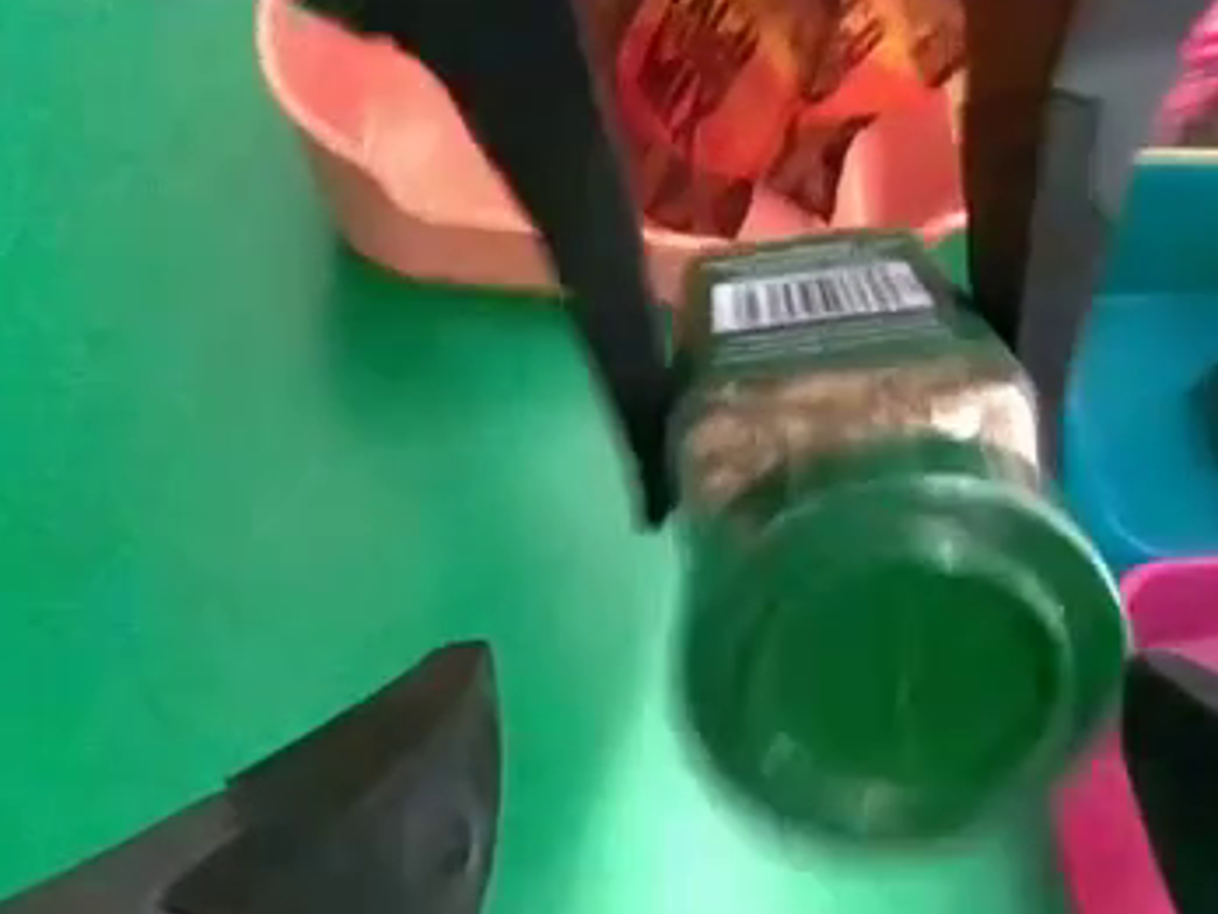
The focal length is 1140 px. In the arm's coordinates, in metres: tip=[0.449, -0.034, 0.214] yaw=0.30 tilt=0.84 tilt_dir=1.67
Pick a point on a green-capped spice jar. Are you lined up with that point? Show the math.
Green-capped spice jar: at (904, 632)
Going straight down, the gripper lands at: (826, 691)
Gap right in the picture ≈ 0.004 m
Gap up in the picture ≈ 0.004 m
Picture right, in the arm's axes = (cos(yaw), sin(yaw)) = (cos(0.30), sin(0.30)) = (0.955, 0.296)
Picture up, in the arm's axes = (-sin(yaw), cos(yaw)) = (-0.296, 0.955)
Move = gap right × picture right + gap up × picture up = 0.004 × (0.955, 0.296) + 0.004 × (-0.296, 0.955) = (0.003, 0.005) m
New position = tip + move = (0.449, -0.034) + (0.003, 0.005) = (0.452, -0.029) m
Length of the move = √(0.003² + 0.005²) = 0.006 m
Lined up (within 0.02 m)? 0.006 < 0.02, so yes
